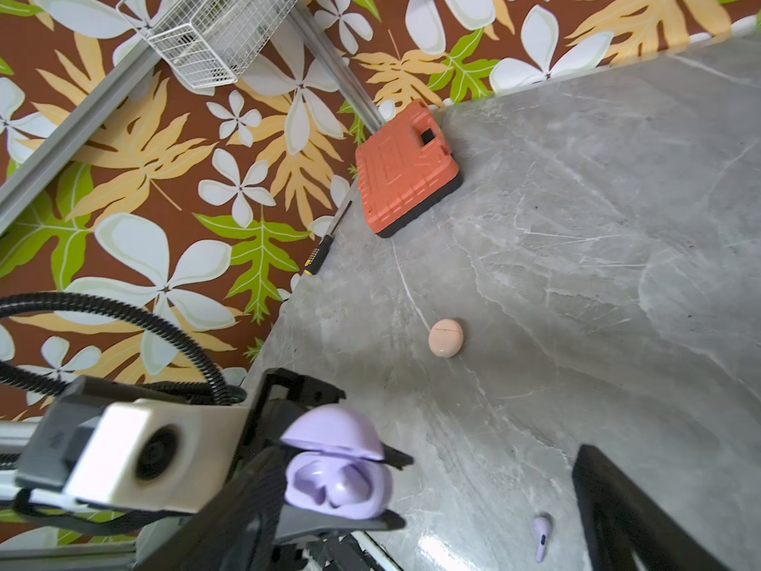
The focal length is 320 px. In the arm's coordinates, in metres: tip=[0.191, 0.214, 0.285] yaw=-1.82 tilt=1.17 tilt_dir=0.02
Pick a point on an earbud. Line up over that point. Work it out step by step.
Earbud: pixel (541, 524)
Going straight down, the gripper lands at: (593, 512)
Gap right in the image ≈ -0.043 m
Gap up in the image ≈ -0.008 m
Image right, in the arm's axes = (cos(yaw), sin(yaw)) = (cos(-1.82), sin(-1.82)) = (-0.247, -0.969)
Image up, in the arm's axes = (-sin(yaw), cos(yaw)) = (0.969, -0.247)
Move = gap right × image right + gap up × image up = -0.043 × (-0.247, -0.969) + (-0.008) × (0.969, -0.247) = (0.003, 0.044) m
Target = tip + move = (0.191, 0.214) + (0.003, 0.044) = (0.194, 0.258) m
Distance to move = √(0.003² + 0.044²) = 0.044 m
Lined up already (within 0.02 m)? 0.044 ≥ 0.02, so no
